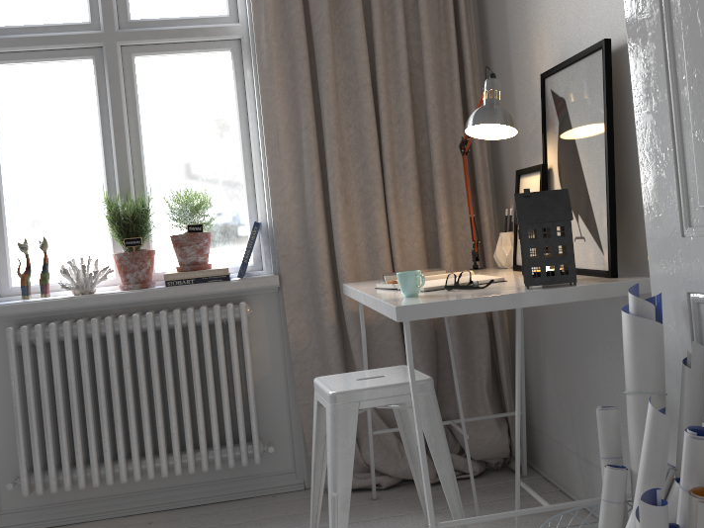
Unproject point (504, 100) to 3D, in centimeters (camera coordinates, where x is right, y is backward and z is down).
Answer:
(57, -323, -61)

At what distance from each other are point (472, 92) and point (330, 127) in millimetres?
561

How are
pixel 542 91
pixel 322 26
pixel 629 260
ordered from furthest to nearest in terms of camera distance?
pixel 322 26
pixel 542 91
pixel 629 260

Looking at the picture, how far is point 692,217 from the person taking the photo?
171 cm

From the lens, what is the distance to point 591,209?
2.34 meters

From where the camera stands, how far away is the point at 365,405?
2416 millimetres

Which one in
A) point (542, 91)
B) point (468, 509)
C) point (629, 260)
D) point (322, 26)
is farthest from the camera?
point (322, 26)

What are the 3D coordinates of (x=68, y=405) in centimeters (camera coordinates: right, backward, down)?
(-102, -326, 51)

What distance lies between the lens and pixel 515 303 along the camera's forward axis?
2.07 m

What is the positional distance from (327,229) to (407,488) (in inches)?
39.3

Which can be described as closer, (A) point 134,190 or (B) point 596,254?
(B) point 596,254

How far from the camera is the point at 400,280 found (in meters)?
2.26

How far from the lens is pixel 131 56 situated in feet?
11.1

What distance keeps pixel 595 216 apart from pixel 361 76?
126cm

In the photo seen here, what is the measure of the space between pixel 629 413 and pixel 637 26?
0.80 metres

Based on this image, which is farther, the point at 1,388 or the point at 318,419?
the point at 1,388

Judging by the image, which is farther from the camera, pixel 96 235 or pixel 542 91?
pixel 96 235

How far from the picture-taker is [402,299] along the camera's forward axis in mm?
2223

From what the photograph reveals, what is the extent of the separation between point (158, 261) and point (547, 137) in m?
1.60

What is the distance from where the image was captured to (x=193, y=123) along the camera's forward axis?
3.44m

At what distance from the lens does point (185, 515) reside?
323cm

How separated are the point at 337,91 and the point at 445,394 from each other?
4.00 ft

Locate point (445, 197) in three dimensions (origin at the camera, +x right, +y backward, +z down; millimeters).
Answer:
(349, -3257, -250)
